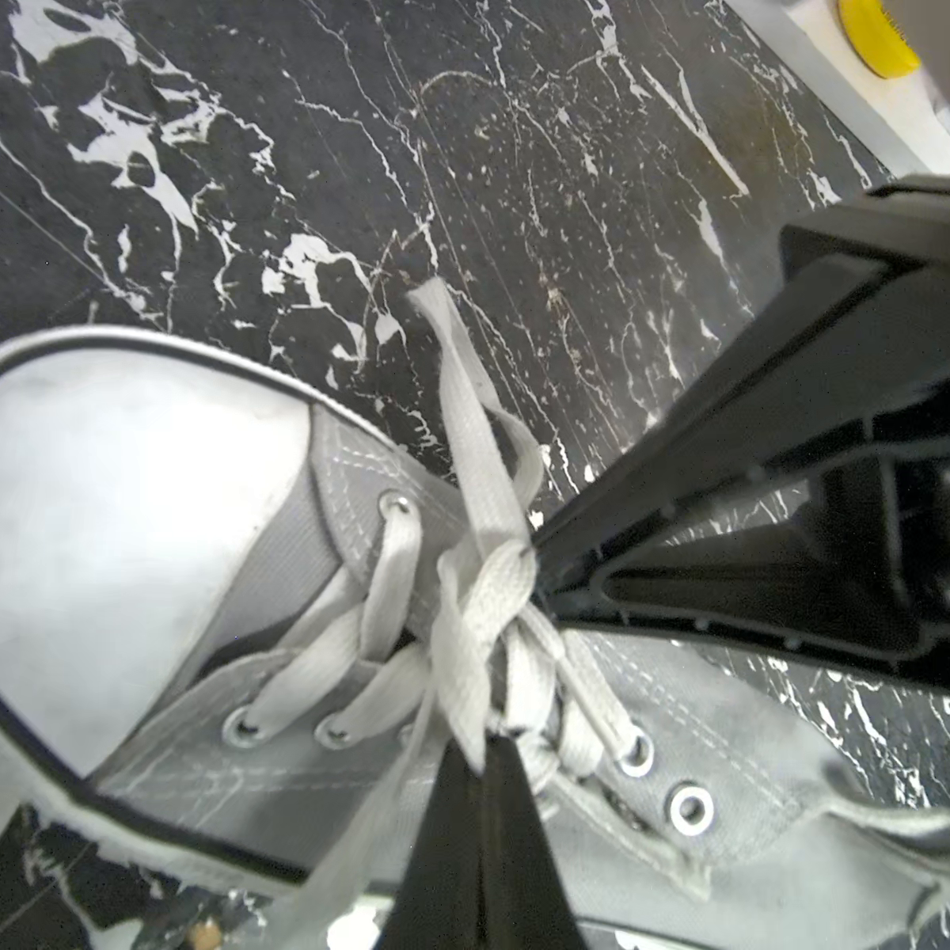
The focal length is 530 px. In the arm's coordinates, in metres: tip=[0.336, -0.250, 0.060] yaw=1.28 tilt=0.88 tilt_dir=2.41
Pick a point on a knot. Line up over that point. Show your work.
Knot: pixel (499, 607)
Where the gripper would land: (398, 725)
Error right in the image ≈ 0.004 m
Error up in the image ≈ 0.025 m
Image right, in the arm's axes = (cos(yaw), sin(yaw)) = (cos(1.28), sin(1.28)) = (0.287, 0.958)
Image up, in the arm's axes = (-sin(yaw), cos(yaw)) = (-0.958, 0.287)
Move = error right · image right + error up · image up = 0.004 · (0.287, 0.958) + 0.025 · (-0.958, 0.287) = (-0.023, 0.011) m
Goal = tip + move = (0.336, -0.250) + (-0.023, 0.011) = (0.313, -0.239) m
Length of the move = √((-0.023)² + 0.011²) = 0.025 m
Lined up before the move (within 0.02 m)? 0.025 ≥ 0.02, so no
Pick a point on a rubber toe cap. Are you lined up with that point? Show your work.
Rubber toe cap: pixel (93, 528)
Where the gripper would land: (398, 725)
Error right in the image ≈ -0.069 m
Error up in the image ≈ 0.039 m
Image right, in the arm's axes = (cos(yaw), sin(yaw)) = (cos(1.28), sin(1.28)) = (0.287, 0.958)
Image up, in the arm's axes = (-sin(yaw), cos(yaw)) = (-0.958, 0.287)
Move = error right · image right + error up · image up = -0.069 · (0.287, 0.958) + 0.039 · (-0.958, 0.287) = (-0.057, -0.055) m
Goal = tip + move = (0.336, -0.250) + (-0.057, -0.055) = (0.279, -0.305) m
Length of the move = √((-0.057)² + (-0.055)²) = 0.079 m
Lined up (within 0.02 m)? 0.079 ≥ 0.02, so no
